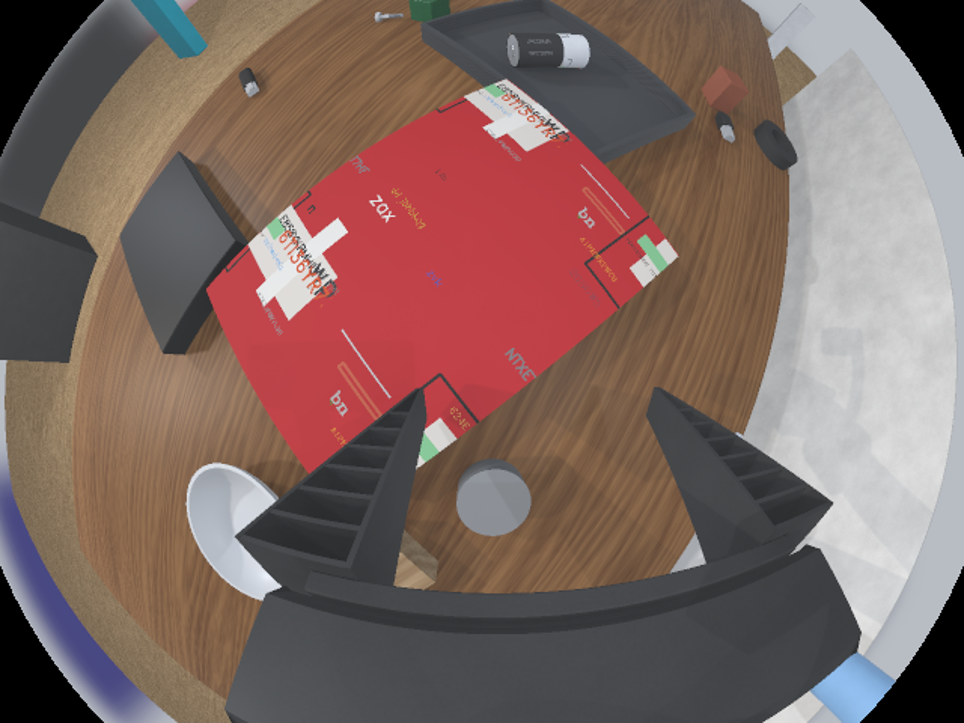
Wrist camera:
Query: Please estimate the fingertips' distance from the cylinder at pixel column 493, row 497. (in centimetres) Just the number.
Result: 6.0
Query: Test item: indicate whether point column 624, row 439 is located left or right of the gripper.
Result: right
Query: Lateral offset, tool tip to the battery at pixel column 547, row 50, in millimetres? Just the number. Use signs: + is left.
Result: -19
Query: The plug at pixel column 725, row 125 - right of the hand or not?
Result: Yes.
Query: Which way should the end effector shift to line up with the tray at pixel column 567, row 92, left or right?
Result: right
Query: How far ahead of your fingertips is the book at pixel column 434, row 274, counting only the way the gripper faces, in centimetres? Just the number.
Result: 3.9
